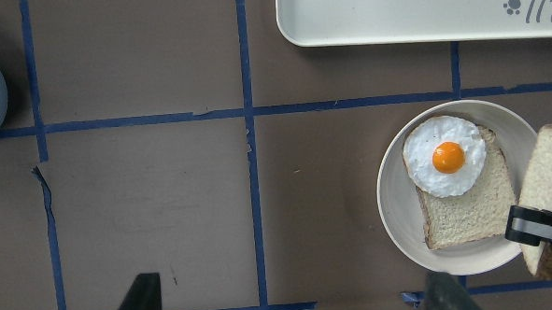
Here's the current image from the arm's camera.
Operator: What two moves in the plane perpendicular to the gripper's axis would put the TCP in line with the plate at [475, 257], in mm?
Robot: Right: 239 millimeters, down: 129 millimeters
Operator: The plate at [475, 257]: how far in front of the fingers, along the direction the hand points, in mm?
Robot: 328 millimeters
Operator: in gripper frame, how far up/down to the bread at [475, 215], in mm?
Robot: Down: 78 millimeters
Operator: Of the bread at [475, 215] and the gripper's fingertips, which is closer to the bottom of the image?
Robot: The gripper's fingertips
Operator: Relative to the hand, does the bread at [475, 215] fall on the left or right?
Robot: Right
